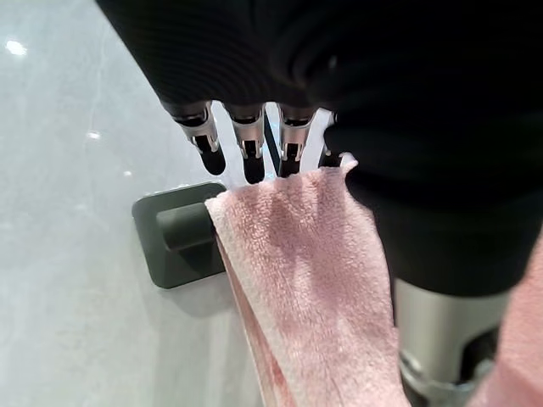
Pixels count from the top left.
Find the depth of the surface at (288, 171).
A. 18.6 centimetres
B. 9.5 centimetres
A
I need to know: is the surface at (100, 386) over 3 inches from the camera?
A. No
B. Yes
B
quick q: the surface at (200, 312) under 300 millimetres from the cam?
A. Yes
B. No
A
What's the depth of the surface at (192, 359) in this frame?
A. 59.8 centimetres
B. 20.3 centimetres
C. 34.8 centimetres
B
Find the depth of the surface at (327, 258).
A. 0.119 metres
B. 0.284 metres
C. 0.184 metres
C
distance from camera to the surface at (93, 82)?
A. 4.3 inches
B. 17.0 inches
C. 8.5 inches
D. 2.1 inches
C
